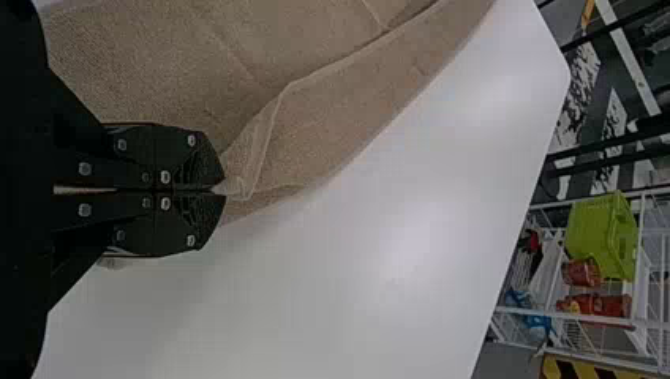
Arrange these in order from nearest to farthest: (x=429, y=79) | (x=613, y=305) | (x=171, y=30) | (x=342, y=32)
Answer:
(x=171, y=30), (x=342, y=32), (x=429, y=79), (x=613, y=305)

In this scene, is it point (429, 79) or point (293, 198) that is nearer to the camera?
point (293, 198)

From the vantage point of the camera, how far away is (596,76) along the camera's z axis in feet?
11.71

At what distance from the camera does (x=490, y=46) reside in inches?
23.73

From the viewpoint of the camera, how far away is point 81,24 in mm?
242

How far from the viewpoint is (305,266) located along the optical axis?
0.31 meters

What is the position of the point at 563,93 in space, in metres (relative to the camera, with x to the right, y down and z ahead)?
(0.498, -0.210, 0.758)

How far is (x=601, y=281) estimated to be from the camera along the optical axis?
58.03 inches

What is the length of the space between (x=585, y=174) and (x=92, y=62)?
3.44 meters

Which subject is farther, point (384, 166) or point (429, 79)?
point (429, 79)

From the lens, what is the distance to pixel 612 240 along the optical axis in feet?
4.63

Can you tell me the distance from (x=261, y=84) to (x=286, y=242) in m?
0.15

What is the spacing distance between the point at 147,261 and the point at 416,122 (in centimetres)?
33.9

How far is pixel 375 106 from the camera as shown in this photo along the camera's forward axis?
0.40m

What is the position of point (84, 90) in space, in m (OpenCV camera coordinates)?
(-0.181, -0.069, 0.240)

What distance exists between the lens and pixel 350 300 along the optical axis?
33.5 cm

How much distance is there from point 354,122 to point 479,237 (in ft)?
0.81

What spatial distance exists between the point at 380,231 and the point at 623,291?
5.320 ft

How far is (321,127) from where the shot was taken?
34.7 cm

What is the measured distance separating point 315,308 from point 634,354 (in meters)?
1.94

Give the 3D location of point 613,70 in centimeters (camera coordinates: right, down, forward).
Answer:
(320.2, -138.1, 397.5)

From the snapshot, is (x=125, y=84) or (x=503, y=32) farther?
(x=503, y=32)

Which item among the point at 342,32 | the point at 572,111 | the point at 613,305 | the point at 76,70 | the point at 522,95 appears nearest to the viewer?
the point at 76,70
